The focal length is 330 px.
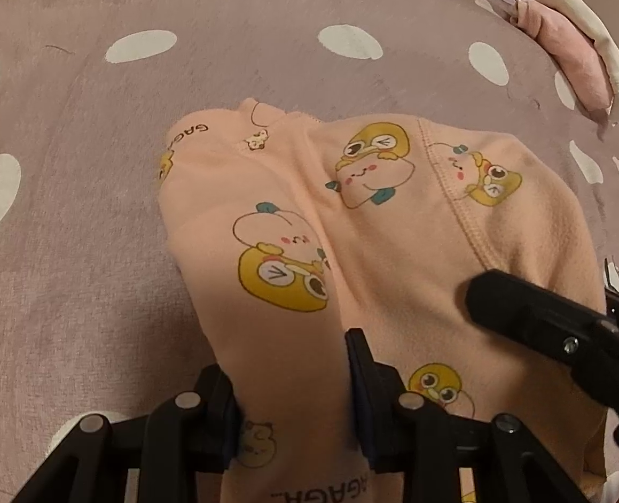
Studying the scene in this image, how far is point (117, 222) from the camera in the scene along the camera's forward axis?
5.61 inches

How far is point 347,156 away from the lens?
13.8 centimetres

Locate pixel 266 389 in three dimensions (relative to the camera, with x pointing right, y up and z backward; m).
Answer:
(-0.012, -0.037, -0.082)

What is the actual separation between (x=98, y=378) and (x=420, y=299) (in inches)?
5.16

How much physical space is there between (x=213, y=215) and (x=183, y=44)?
22.2cm

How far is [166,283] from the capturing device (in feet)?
0.438

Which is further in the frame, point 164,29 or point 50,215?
point 164,29

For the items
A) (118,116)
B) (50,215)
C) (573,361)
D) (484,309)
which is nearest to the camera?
(573,361)

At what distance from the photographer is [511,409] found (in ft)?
0.291

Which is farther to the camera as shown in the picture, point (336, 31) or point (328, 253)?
point (336, 31)

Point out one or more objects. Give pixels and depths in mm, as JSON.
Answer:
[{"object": "small peach garment", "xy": [386, 249], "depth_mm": 117}, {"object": "mauve blanket", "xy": [50, 281], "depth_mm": 120}]

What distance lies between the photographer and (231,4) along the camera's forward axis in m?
0.261

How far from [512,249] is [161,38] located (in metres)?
0.311

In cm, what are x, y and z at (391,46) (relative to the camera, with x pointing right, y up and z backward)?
(8.7, 21.6, -29.0)

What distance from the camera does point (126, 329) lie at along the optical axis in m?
0.120

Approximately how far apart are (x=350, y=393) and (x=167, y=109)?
0.199 metres

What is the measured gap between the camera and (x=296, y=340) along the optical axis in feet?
0.299

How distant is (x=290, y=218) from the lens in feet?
0.396
